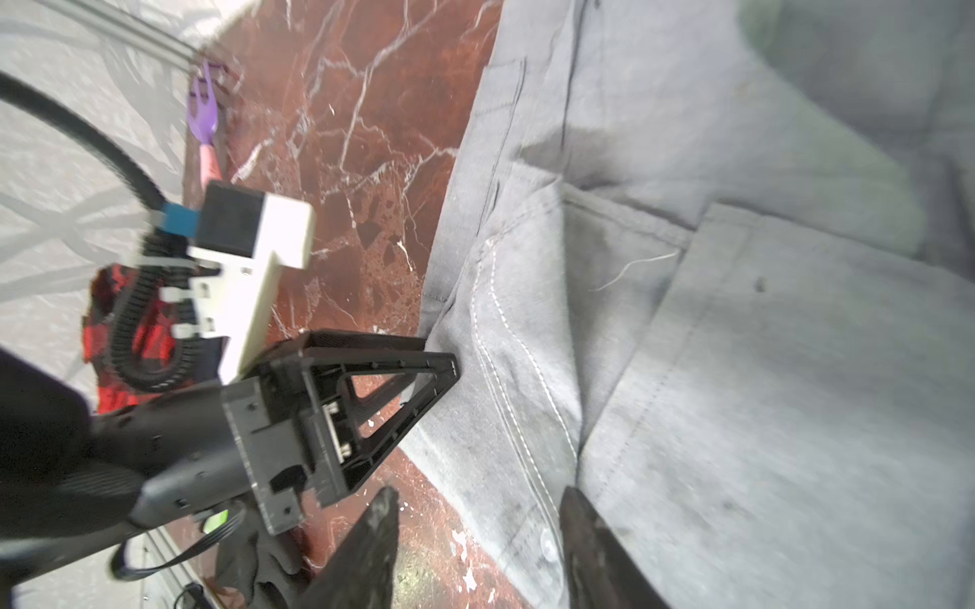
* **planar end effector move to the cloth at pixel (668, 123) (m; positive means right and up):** [+0.080, +0.087]
